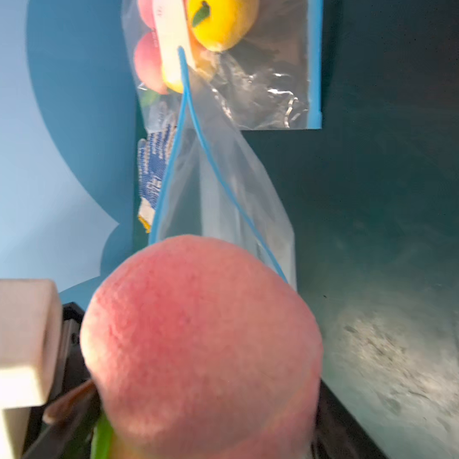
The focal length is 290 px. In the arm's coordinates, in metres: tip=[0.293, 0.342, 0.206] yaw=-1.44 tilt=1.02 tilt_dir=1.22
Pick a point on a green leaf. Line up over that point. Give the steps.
Green leaf: pixel (100, 442)
Spot straight below the gripper: (194, 395)
Gap right in the picture ~ -0.001 m
Gap up in the picture ~ -0.003 m
Picture right, in the arm's axes = (cos(yaw), sin(yaw)) = (cos(-1.44), sin(-1.44)) = (0.130, -0.991)
Picture up, in the arm's axes = (-sin(yaw), cos(yaw)) = (0.991, 0.130)
Move = gap right * picture right + gap up * picture up = -0.001 * (0.130, -0.991) + (-0.003) * (0.991, 0.130) = (-0.003, 0.001) m
New position = tip + move = (0.293, 0.342) + (-0.003, 0.001) = (0.290, 0.343) m
Distance to move = sqrt((-0.003)**2 + 0.001**2) = 0.003 m
Lined up before moving (within 0.02 m)? 0.003 < 0.02, so yes
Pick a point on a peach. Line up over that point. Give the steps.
Peach: pixel (202, 349)
Spot straight below the gripper: (194, 395)
Gap right in the picture ~ 0.020 m
Gap up in the picture ~ 0.026 m
Picture right, in the arm's axes = (cos(yaw), sin(yaw)) = (cos(-1.44), sin(-1.44)) = (0.130, -0.991)
Picture up, in the arm's axes = (-sin(yaw), cos(yaw)) = (0.991, 0.130)
Move = gap right * picture right + gap up * picture up = 0.020 * (0.130, -0.991) + 0.026 * (0.991, 0.130) = (0.028, -0.016) m
New position = tip + move = (0.293, 0.342) + (0.028, -0.016) = (0.321, 0.326) m
Distance to move = sqrt(0.028**2 + (-0.016)**2) = 0.032 m
Lined up before moving (within 0.02 m)? 0.032 >= 0.02, so no
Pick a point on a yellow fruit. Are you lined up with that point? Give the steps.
Yellow fruit: pixel (222, 12)
Spot straight below the gripper: (194, 395)
Gap right in the picture ~ -0.157 m (measured parallel to the ground, though from here the point appears right of the landing spot)
Gap up in the picture ~ 0.247 m
Picture right, in the arm's axes = (cos(yaw), sin(yaw)) = (cos(-1.44), sin(-1.44)) = (0.130, -0.991)
Picture up, in the arm's axes = (-sin(yaw), cos(yaw)) = (0.991, 0.130)
Move = gap right * picture right + gap up * picture up = -0.157 * (0.130, -0.991) + 0.247 * (0.991, 0.130) = (0.224, 0.188) m
New position = tip + move = (0.293, 0.342) + (0.224, 0.188) = (0.517, 0.530) m
Distance to move = sqrt(0.224**2 + 0.188**2) = 0.292 m
Lined up (within 0.02 m)? 0.292 >= 0.02, so no
